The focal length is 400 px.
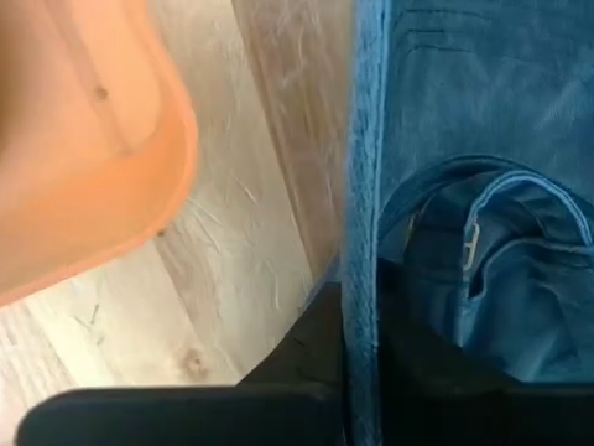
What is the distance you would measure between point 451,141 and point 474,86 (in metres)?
0.021

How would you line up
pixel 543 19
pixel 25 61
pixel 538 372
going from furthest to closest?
pixel 538 372, pixel 543 19, pixel 25 61

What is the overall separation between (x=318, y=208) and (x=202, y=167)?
0.044 metres

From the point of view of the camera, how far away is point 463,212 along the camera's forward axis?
143 mm

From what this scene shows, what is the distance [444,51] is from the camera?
0.135 meters

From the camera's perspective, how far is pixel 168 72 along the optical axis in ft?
0.398

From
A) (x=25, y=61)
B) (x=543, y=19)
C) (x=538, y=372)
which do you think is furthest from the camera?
(x=538, y=372)

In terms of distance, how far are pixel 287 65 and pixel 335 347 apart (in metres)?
0.093

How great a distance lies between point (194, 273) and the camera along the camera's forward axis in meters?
0.146

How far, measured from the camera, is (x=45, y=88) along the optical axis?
0.380ft

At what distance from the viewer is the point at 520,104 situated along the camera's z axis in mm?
140

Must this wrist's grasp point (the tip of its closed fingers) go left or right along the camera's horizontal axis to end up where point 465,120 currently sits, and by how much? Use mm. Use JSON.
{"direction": "right", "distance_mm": 47}

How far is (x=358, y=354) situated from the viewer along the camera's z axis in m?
0.077

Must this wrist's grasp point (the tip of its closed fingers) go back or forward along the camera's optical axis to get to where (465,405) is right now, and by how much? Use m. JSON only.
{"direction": "back", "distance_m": 0.064}

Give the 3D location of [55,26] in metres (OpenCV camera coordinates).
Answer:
(-0.066, -0.054, 0.111)

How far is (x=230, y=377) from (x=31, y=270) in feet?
0.272

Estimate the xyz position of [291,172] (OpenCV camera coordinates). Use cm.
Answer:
(-0.2, -1.7, 14.1)

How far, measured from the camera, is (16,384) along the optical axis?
0.146 meters

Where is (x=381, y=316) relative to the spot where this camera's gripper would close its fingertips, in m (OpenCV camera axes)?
(0.005, -0.001, -0.026)

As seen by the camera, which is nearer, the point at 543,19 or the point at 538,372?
the point at 543,19

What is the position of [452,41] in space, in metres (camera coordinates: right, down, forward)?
(0.053, -0.061, 0.134)

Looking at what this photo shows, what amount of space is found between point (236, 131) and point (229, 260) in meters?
0.046

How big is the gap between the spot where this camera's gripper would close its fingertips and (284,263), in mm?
47

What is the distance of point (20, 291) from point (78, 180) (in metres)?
0.044

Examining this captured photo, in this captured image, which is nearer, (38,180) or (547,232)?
(38,180)

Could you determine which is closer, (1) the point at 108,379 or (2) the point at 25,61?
(2) the point at 25,61

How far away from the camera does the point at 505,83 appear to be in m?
0.138
